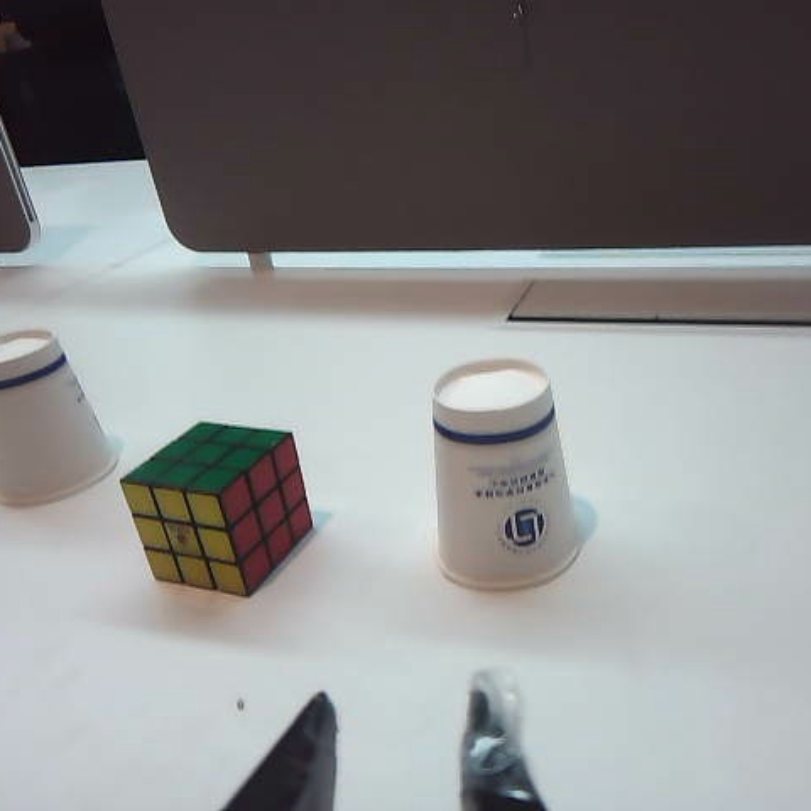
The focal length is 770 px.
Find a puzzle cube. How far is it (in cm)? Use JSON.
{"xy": [217, 502], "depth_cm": 33.8}
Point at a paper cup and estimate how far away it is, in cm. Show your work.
Location: (48, 448)
Edge pixels: (15, 333), (63, 495)
Span in the image = √((63 - 15)² + (495 - 333)²) = 169 px
True span ≈ 10.1 cm
Distance = focal length · true span / span in the image = 770 · 10.1 / 169 = 46.0 cm
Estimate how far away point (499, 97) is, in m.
0.667
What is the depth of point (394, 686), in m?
0.305
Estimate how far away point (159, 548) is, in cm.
36.8
